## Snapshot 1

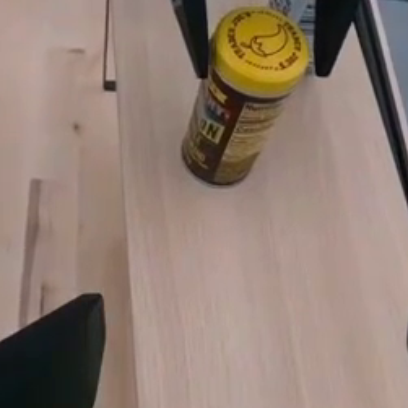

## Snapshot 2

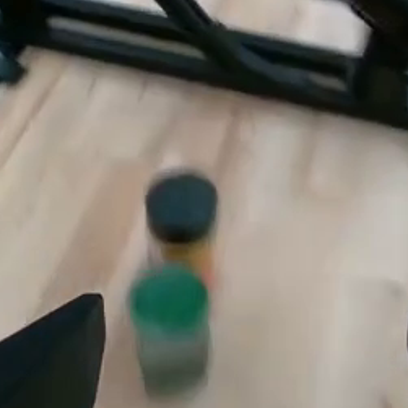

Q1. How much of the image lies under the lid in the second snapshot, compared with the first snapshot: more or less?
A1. Less.

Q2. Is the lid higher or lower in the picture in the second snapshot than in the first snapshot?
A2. Lower.

